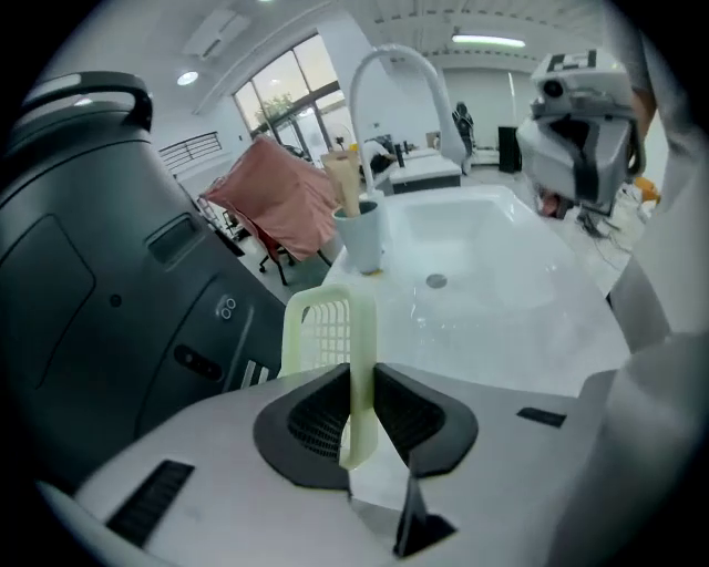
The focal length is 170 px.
Operator: For the spot at (355, 403) and the spot at (267, 176), whose distance to the camera is larger?
Robot: spot at (267, 176)
Operator: camera to the spot at (414, 259) distance pls
[inches]
Robot: 20.6
Operator: Find the depth of the spot at (265, 334). [inches]
Robot: 13.9
Operator: How much more remote from the camera is the spot at (346, 377) than the spot at (288, 390) in inches?
Robot: 1.3
Operator: What's the depth of the spot at (281, 151) in this frame in inches?
Robot: 21.0
Operator: Could you tell me how far apart the spot at (288, 390) and the spot at (281, 151) really are in inches?
Robot: 31.2
